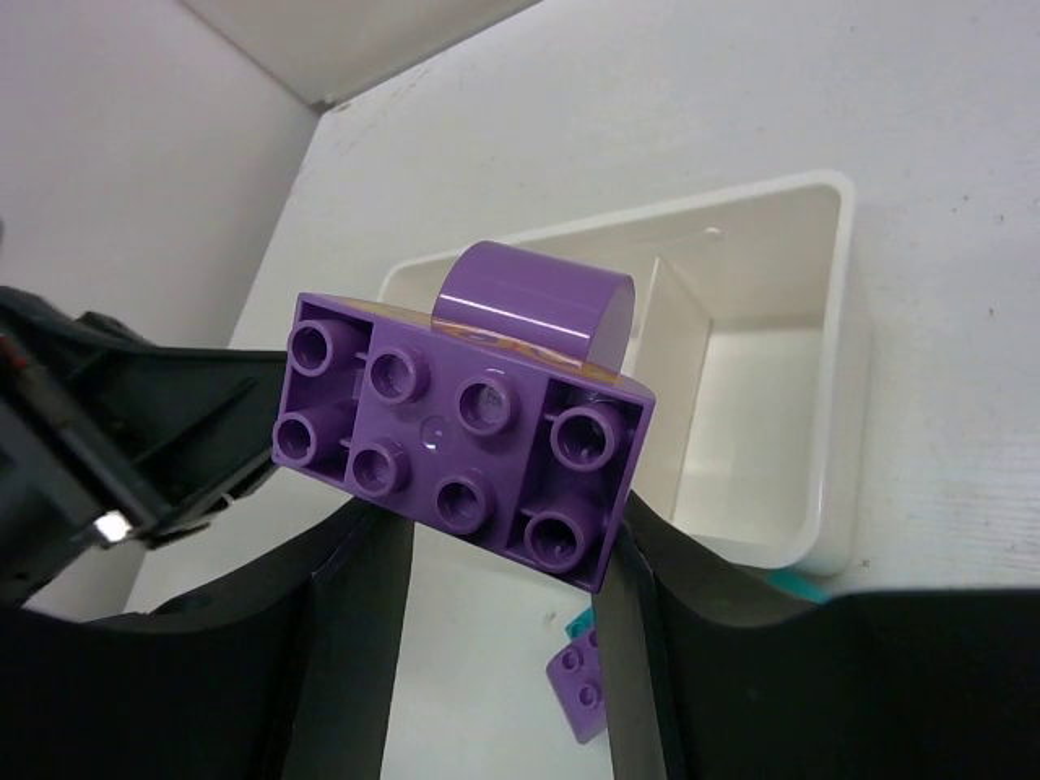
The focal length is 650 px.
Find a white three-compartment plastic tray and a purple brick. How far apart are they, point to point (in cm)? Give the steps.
White three-compartment plastic tray: pixel (749, 345), depth ≈ 32.3 cm
Purple brick: pixel (576, 675), depth ≈ 26.8 cm
Difference across the image ≈ 17.0 cm
Depth difference = 32.3 - 26.8 = 5.5 cm
Distance = sqrt(difference across the image^2 + depth difference^2) = sqrt(17.0^2 + 5.5^2) = 17.9 cm
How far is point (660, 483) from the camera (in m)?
0.304
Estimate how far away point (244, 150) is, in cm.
82.5
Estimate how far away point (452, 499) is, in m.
0.100
